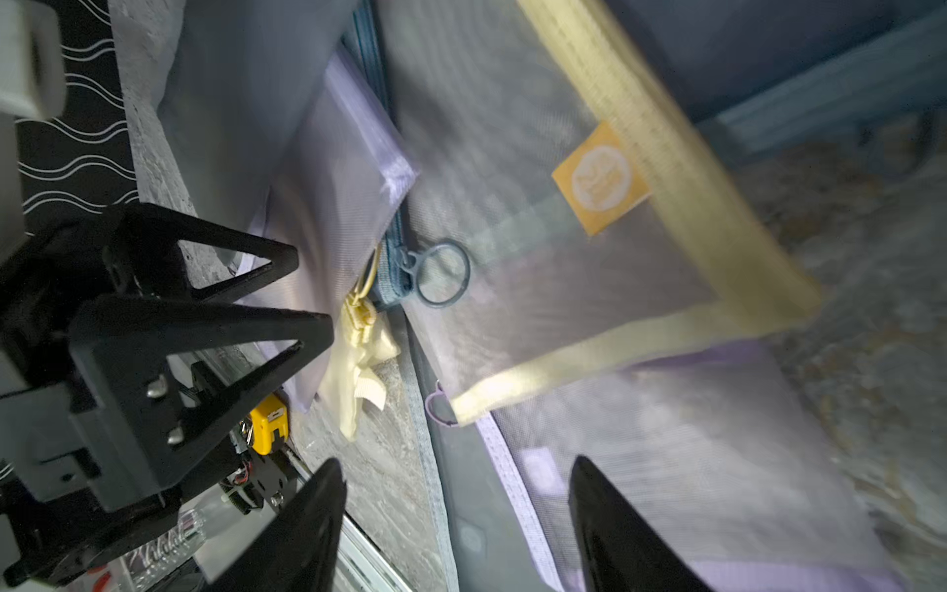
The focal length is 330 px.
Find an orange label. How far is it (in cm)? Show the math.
Pixel: (600, 177)
Endpoints: (578, 148), (623, 214)
Size in the image = √((623 − 578)² + (214 − 148)²) = 80 px
True size ≈ 2.5 cm
Depth = focal length × true size / size in the image = 330 × 2.5 / 80 = 10.3 cm
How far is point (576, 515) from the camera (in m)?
0.090
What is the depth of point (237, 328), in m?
0.132
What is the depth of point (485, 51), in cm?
12.5
